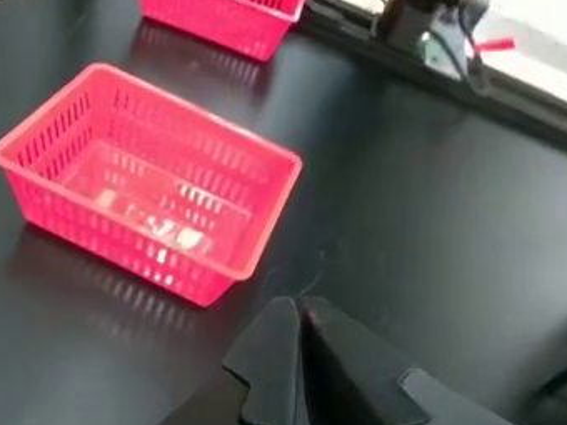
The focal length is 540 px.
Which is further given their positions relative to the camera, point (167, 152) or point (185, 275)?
point (167, 152)

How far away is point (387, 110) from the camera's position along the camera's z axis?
1.775 feet

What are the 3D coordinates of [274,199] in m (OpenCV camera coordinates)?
(-0.006, -0.008, 0.331)

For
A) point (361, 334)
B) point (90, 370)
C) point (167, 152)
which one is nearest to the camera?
point (361, 334)

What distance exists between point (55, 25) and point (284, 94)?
0.673 feet

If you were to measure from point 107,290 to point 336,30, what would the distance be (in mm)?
400

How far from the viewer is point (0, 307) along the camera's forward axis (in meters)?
0.282

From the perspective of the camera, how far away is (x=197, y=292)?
0.312 metres

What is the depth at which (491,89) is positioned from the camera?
2.026ft

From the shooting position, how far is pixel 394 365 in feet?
0.246

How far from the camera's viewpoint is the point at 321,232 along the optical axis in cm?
39.9

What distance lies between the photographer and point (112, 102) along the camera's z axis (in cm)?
35.9

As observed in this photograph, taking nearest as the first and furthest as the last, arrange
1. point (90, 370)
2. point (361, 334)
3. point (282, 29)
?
point (361, 334)
point (90, 370)
point (282, 29)

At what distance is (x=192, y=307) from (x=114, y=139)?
5.40 inches

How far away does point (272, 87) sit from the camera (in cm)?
50.5

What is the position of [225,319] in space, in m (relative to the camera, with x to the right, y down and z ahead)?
(-0.035, 0.064, 0.324)

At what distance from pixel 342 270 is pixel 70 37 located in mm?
300

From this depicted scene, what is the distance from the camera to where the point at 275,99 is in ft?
1.619

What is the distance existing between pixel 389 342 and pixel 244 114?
0.225 meters

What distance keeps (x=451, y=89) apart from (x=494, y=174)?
0.398 ft

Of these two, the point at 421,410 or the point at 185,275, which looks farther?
the point at 185,275

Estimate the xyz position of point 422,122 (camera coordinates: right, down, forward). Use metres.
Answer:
(0.137, -0.088, 0.547)

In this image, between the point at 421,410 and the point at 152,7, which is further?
the point at 152,7
